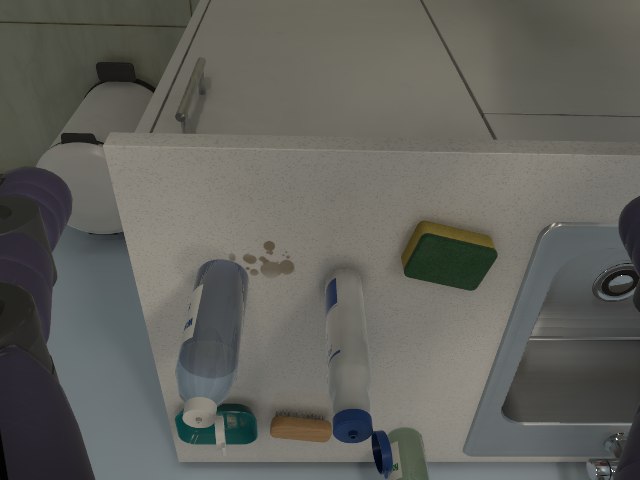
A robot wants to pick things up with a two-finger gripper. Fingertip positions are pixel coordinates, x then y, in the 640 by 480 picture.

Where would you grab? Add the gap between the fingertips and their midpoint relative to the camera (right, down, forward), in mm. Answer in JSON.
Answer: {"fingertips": [[399, 265], [445, 220]], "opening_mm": 82, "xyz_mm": [119, 4, 660]}

